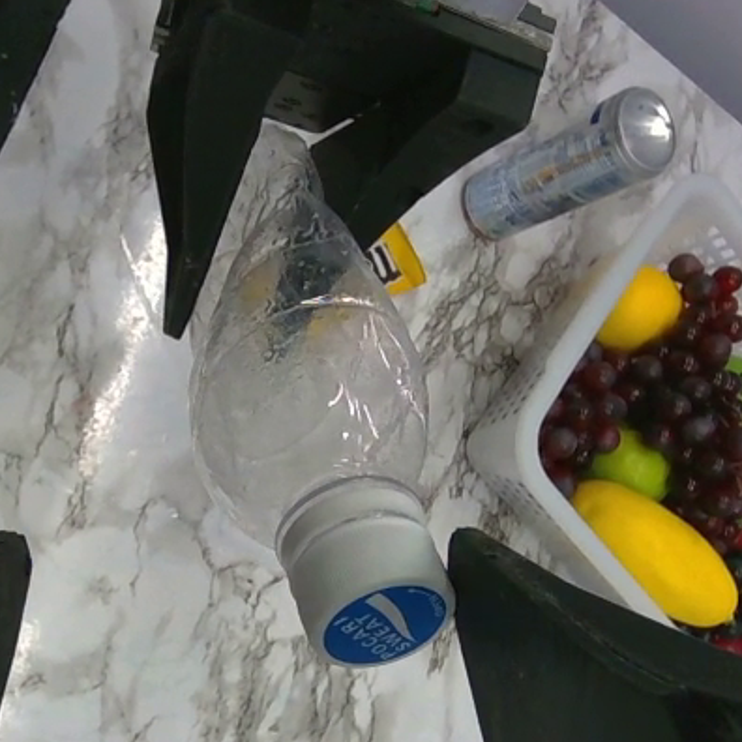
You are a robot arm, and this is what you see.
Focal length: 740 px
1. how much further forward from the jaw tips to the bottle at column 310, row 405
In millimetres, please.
32 mm
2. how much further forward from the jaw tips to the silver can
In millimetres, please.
310 mm
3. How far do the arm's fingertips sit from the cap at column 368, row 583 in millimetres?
29 mm
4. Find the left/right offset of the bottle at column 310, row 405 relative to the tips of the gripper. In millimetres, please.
17 mm right
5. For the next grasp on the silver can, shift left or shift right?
Right
